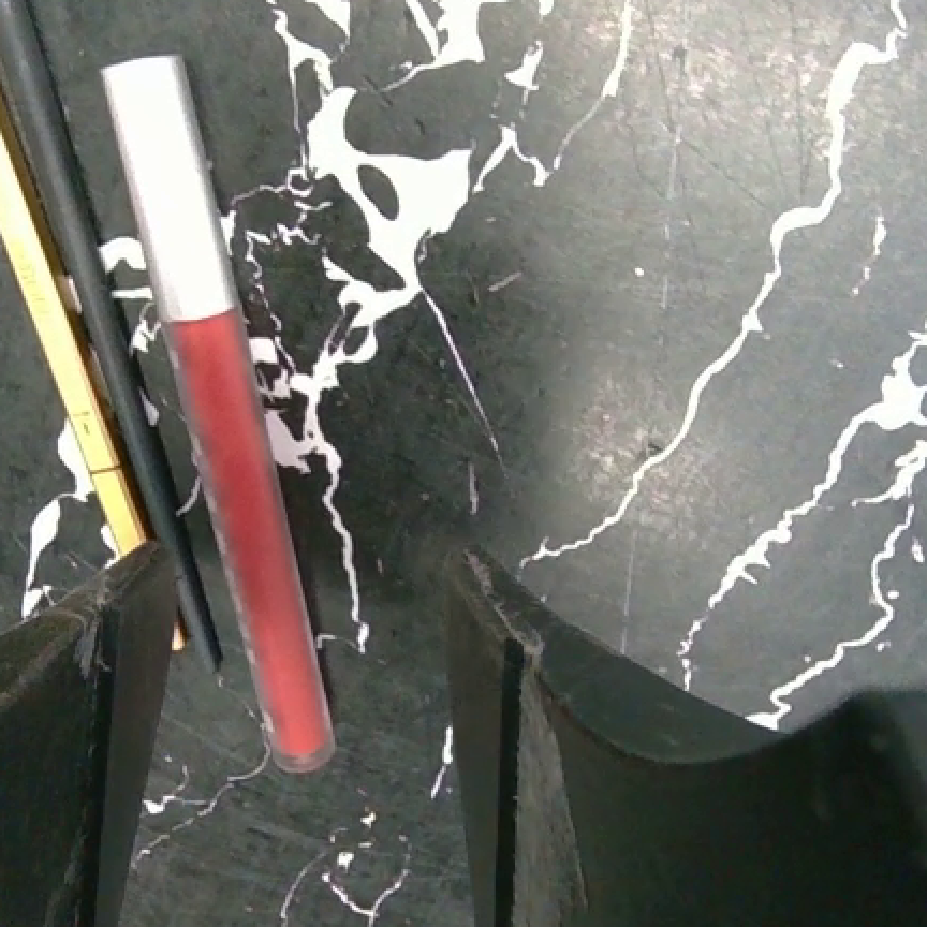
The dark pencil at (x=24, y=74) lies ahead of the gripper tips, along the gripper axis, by 61 millimeters.
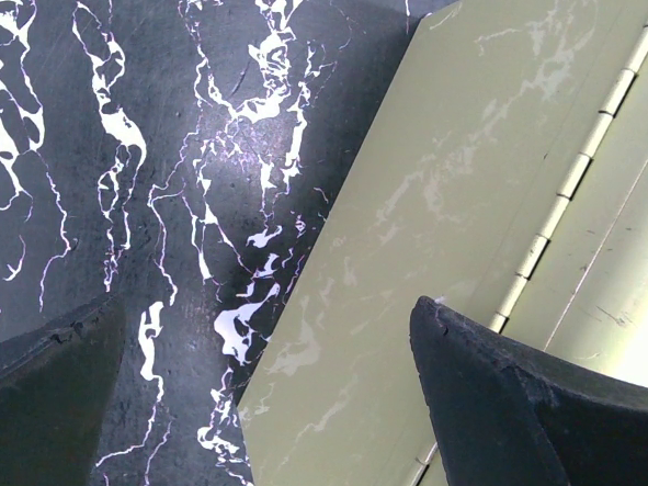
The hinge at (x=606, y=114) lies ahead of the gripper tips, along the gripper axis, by 27 millimeters.
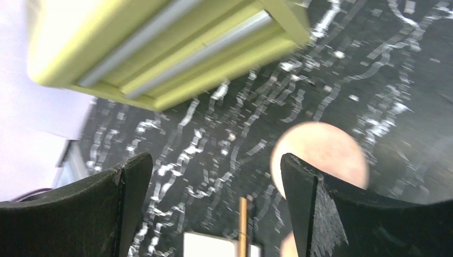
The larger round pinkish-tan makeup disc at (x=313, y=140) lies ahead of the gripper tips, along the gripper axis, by 54 millimeters.
